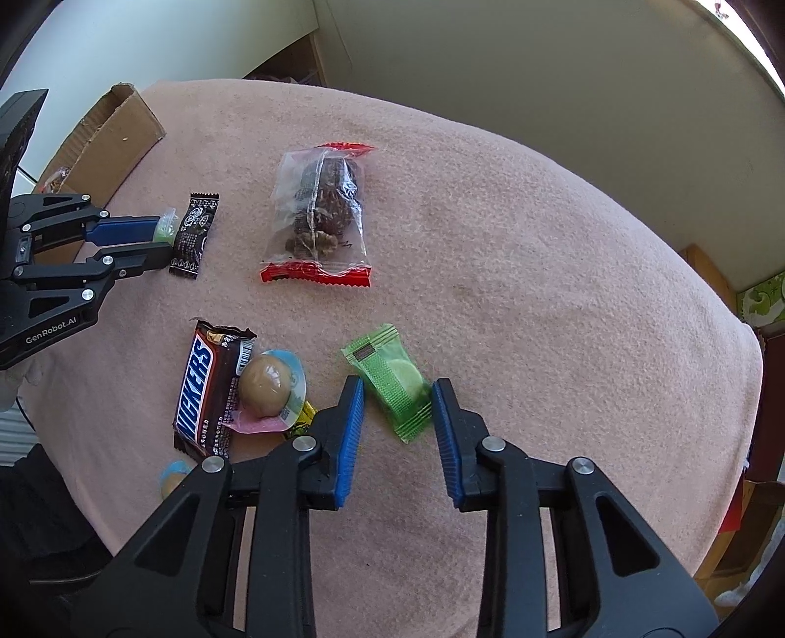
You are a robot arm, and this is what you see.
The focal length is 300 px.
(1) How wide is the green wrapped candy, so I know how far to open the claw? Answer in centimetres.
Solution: 2.0
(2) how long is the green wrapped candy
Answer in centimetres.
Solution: 4.6
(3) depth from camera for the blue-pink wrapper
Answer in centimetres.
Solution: 11.5
